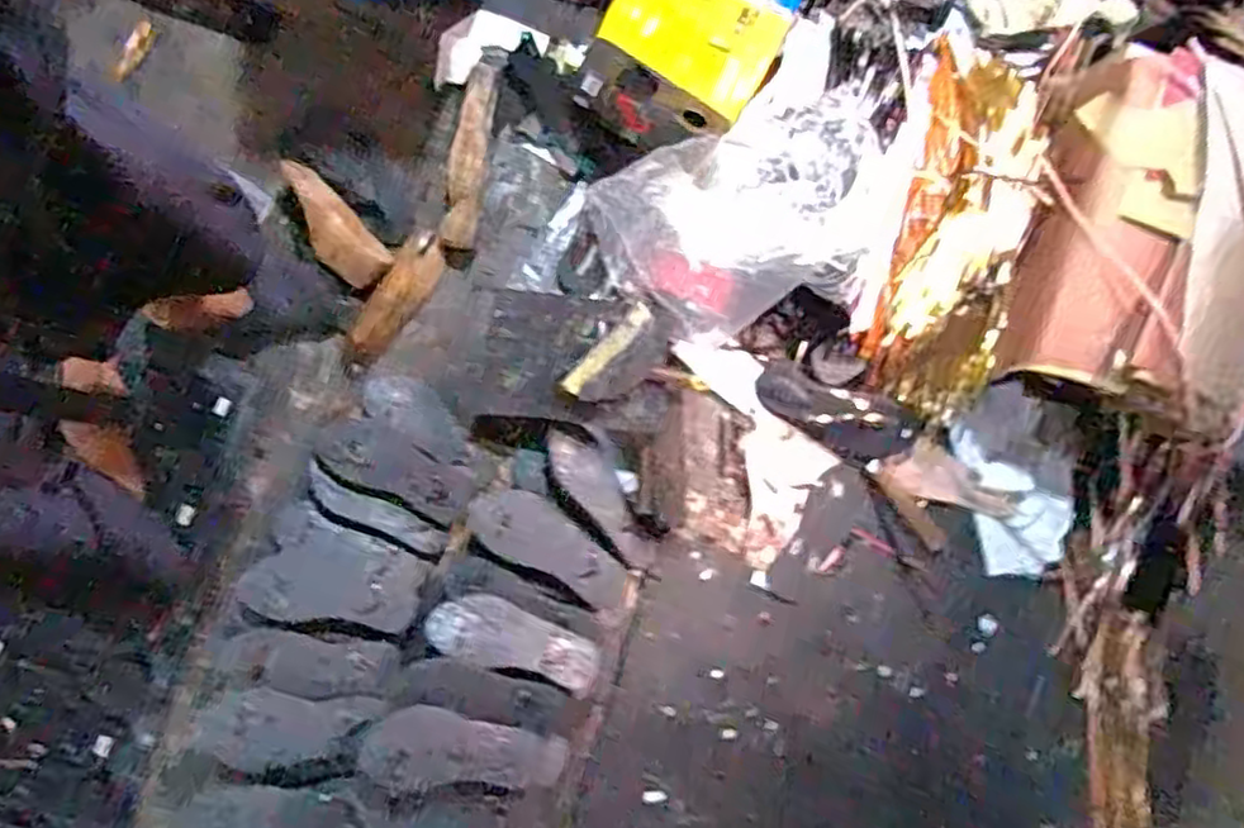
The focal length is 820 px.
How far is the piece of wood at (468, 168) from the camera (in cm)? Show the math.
Endpoints: (479, 62), (456, 253)
True size ~ 31.6 cm
Size in pixels = sqrt((479 - 456)**2 + (253 - 62)**2) = 192 px
Distance = focal length * true size / size in pixels = 820 * 31.6 / 192 = 135.0 cm
